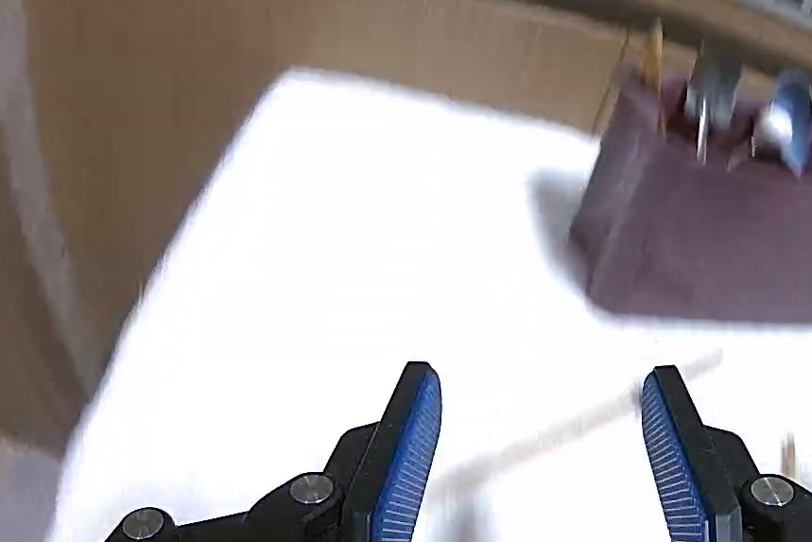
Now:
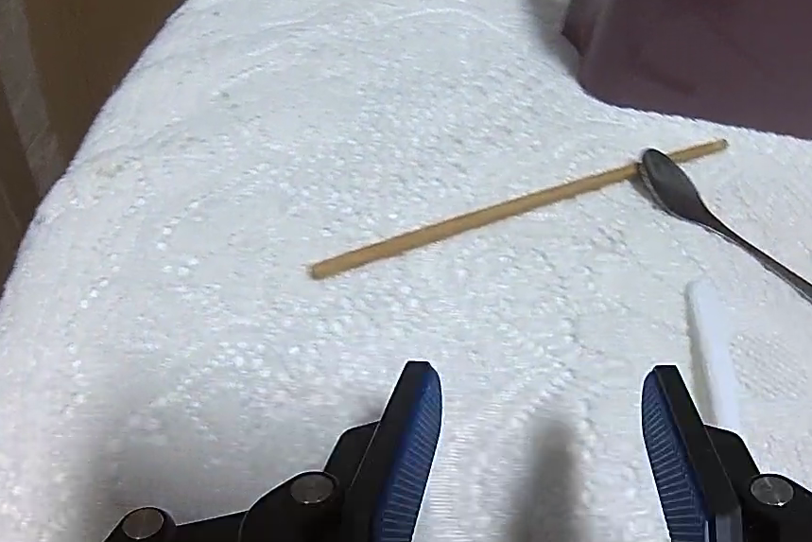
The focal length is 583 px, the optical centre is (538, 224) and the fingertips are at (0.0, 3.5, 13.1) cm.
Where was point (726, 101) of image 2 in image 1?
[725, 299]
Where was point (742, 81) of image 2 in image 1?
[741, 282]
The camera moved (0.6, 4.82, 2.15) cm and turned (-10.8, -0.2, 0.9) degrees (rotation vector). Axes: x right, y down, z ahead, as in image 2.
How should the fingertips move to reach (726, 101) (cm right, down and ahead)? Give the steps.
Match in image 1: (725, 299)
Lens distortion: too large to triangulate
Depth ≈ 29.0 cm
Right of the camera ≈ 9.9 cm
Down from the camera ≈ -6.5 cm
Offset = (right, down, depth) - fingertips = (9.9, -6.5, 29.0) - (0.0, 3.5, 13.1) = (9.9, -10.0, 15.9) cm
Between the fingers? no
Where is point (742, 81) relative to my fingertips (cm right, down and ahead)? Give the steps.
Match in image 1: (741, 282)
Lens distortion: too large to triangulate
Depth ≈ 28.1 cm
Right of the camera ≈ 10.5 cm
Down from the camera ≈ -7.4 cm
Offset = (right, down, depth) - fingertips = (10.5, -7.4, 28.1) - (0.0, 3.5, 13.1) = (10.5, -10.9, 15.0) cm
Between the fingers? no
